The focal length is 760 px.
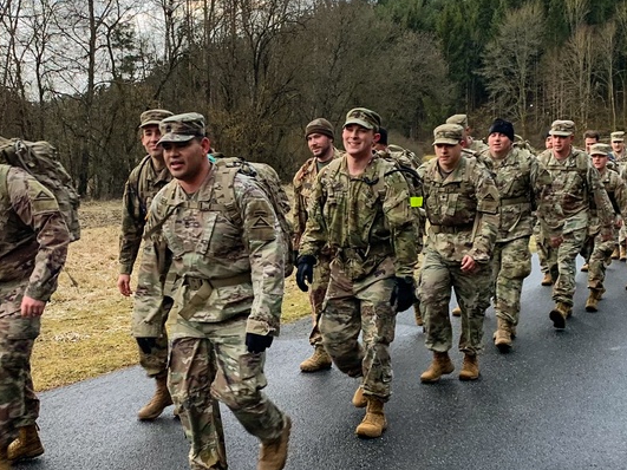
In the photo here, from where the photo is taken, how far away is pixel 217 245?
4.53m

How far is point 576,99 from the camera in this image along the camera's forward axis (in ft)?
264

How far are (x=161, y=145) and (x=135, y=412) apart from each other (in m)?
2.63

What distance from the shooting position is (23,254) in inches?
197

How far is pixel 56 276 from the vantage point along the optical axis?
4.82m

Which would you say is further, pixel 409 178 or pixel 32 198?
pixel 409 178

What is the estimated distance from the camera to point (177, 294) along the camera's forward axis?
15.3ft

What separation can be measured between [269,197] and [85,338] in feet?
17.3

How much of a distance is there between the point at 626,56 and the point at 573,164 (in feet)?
256

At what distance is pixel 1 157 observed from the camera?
17.1ft

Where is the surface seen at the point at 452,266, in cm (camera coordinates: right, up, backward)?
(131, -31, -734)

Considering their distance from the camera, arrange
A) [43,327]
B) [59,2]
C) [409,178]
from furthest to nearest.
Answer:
[59,2] > [43,327] > [409,178]

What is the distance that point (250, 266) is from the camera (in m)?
4.57

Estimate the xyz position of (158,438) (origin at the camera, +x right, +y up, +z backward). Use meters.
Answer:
(-1.14, -1.50, -5.46)

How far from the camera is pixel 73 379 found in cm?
715

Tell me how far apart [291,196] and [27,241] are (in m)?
23.6

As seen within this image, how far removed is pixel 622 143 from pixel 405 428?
1107 centimetres

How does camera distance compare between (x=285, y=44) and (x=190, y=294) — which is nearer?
(x=190, y=294)

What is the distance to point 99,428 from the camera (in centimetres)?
568

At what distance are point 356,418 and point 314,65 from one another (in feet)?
135

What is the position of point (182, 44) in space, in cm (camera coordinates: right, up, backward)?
(-634, 911, -3726)

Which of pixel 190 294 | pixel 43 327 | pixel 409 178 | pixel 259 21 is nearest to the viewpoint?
pixel 190 294

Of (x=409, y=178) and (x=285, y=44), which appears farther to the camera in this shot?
(x=285, y=44)
